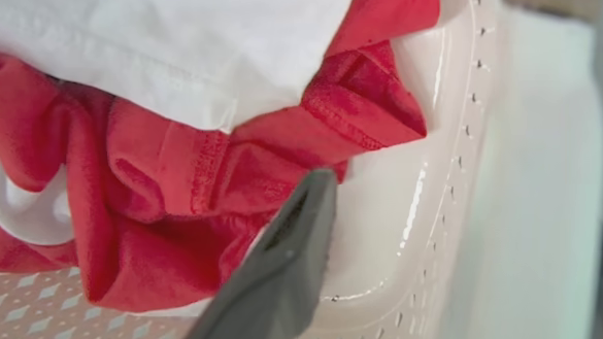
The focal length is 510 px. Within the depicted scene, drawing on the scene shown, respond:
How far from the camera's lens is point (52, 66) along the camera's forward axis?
0.19 m

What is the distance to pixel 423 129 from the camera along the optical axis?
20.4 centimetres

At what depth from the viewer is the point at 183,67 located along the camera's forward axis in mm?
190

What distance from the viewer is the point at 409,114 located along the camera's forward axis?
203 mm

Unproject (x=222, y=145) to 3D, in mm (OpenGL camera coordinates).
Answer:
(-28, 9, -197)

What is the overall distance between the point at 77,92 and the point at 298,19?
0.09 meters

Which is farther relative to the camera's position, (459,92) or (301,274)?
(459,92)

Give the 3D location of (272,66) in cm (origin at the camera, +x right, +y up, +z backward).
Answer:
(-1.0, 3.7, -18.8)

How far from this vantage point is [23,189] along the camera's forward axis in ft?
0.68

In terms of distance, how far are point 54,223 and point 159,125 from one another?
6.5 centimetres

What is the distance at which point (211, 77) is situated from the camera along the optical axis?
0.625 feet

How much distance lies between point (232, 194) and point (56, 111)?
0.07 metres

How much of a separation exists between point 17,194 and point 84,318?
0.223ft

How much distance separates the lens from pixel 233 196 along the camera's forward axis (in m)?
0.20

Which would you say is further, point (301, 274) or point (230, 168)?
point (230, 168)

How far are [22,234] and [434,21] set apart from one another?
177 millimetres

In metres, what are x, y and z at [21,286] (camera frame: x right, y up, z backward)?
(-0.124, -0.053, -0.264)

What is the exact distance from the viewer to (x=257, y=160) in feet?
0.67

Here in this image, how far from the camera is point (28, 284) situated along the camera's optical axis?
0.27 m

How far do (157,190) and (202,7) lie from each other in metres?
0.07
